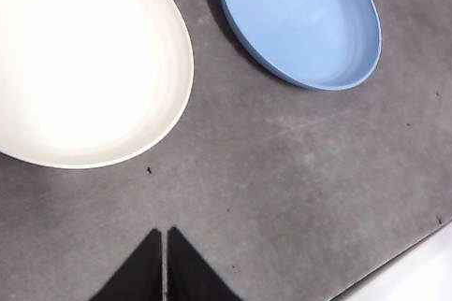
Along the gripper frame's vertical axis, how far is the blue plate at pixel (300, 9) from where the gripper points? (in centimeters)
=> up: 4.1
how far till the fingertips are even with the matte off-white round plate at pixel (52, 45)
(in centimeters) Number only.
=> 23.2
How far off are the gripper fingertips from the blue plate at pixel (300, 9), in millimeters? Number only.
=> 406
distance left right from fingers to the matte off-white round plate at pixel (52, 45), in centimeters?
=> left: 8.9
